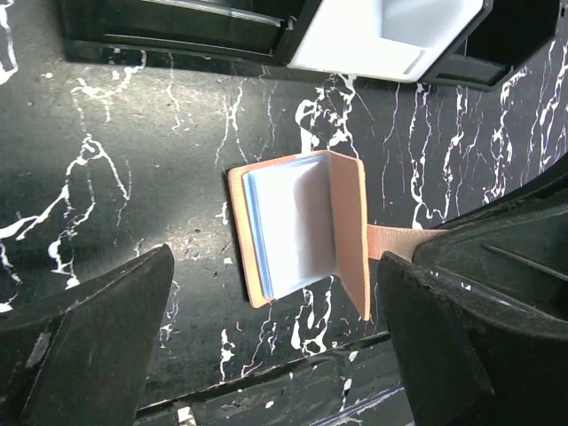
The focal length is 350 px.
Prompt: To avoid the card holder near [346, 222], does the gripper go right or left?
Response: Left.

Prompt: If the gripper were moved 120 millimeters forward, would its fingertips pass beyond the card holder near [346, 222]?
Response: Yep.

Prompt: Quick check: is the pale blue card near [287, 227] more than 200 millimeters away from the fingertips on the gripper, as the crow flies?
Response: Nope.

